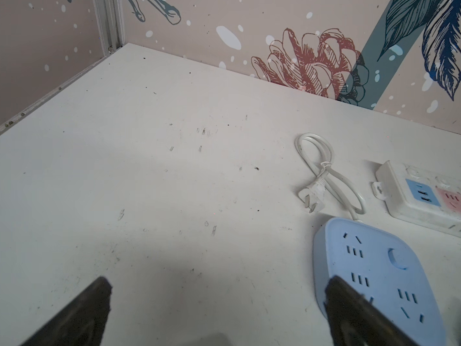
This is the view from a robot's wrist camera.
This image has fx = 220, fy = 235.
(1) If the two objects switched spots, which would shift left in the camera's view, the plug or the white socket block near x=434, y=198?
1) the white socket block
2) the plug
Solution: 1
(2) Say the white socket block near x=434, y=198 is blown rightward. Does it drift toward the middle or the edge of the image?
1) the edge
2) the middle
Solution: 1
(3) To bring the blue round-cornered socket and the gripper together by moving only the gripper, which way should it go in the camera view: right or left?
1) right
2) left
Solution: 1
